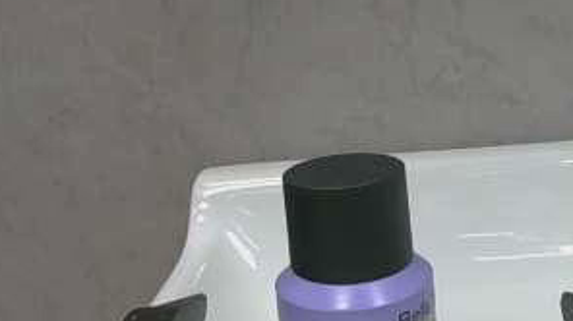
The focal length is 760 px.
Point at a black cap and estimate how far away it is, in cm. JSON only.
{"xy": [349, 221], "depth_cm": 20.0}
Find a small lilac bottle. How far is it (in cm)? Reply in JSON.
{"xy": [357, 316], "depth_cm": 19.8}
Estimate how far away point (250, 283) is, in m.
0.370
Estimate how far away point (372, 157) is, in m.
0.219
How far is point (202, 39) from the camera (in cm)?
40.6
